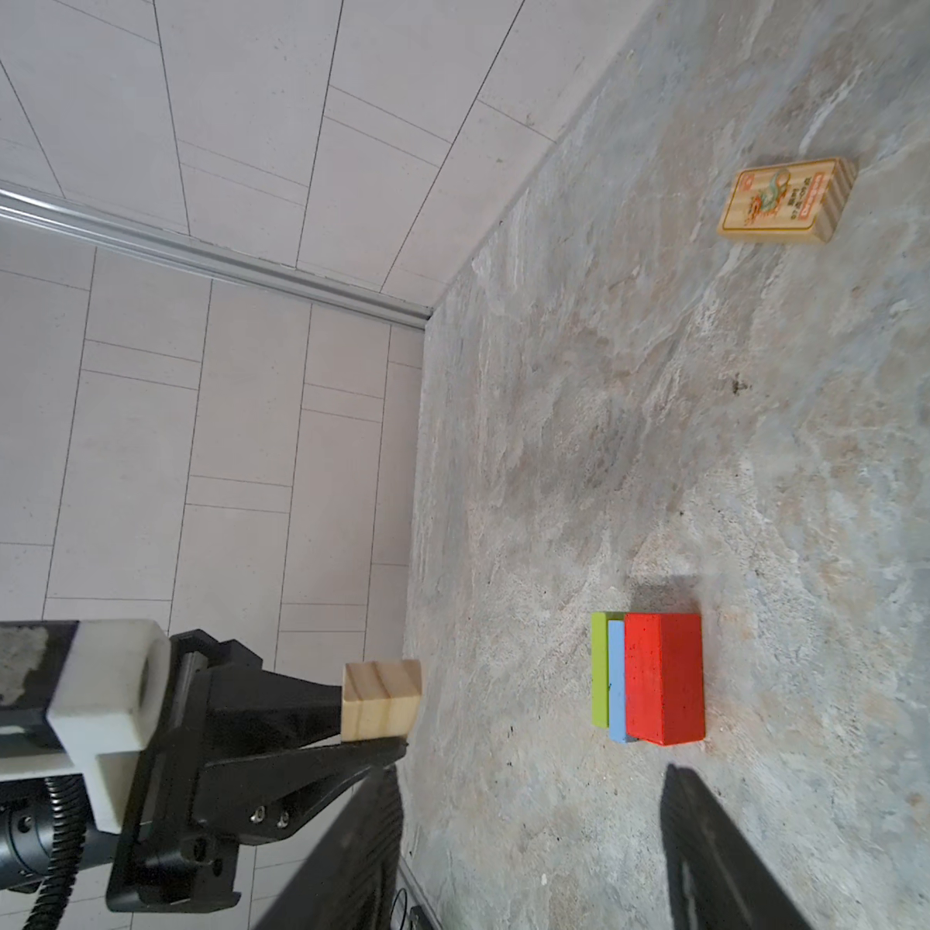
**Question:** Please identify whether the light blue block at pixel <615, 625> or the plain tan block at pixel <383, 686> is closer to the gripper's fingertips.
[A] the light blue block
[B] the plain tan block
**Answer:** B

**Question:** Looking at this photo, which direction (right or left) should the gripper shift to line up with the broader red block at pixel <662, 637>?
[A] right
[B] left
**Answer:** A

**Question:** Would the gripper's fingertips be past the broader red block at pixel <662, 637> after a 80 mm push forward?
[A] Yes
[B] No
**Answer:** B

